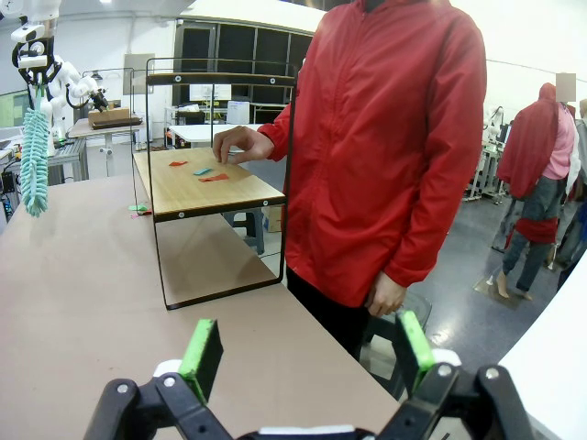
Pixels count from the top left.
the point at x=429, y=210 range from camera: 487 millimeters
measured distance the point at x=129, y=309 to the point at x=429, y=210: 499 millimeters
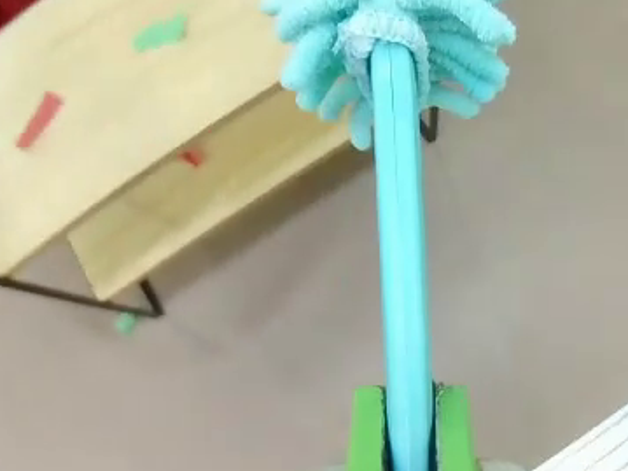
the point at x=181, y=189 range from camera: 631 millimeters
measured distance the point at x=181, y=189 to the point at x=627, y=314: 525 millimeters
